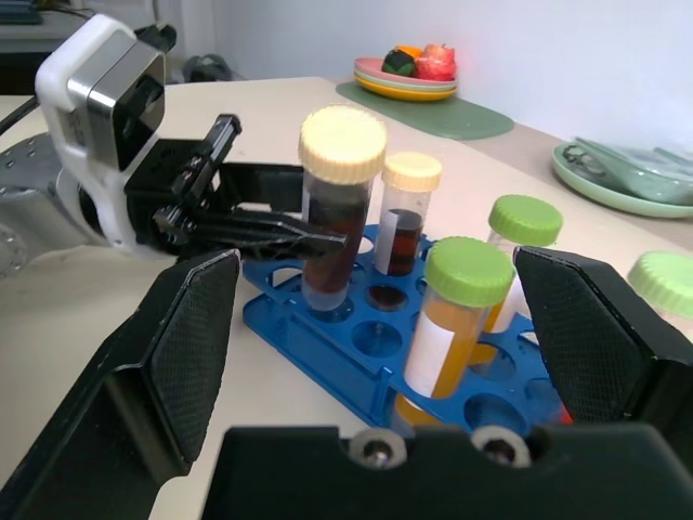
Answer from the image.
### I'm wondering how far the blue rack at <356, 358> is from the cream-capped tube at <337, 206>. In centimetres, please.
approx. 8.0 centimetres

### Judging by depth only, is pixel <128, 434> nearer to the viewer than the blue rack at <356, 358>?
yes

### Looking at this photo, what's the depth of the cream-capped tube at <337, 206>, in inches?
approx. 7.8 inches

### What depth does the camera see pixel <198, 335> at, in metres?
approx. 0.078 metres

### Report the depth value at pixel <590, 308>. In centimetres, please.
approx. 7.3 centimetres

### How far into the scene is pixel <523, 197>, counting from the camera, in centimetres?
approx. 22.8 centimetres

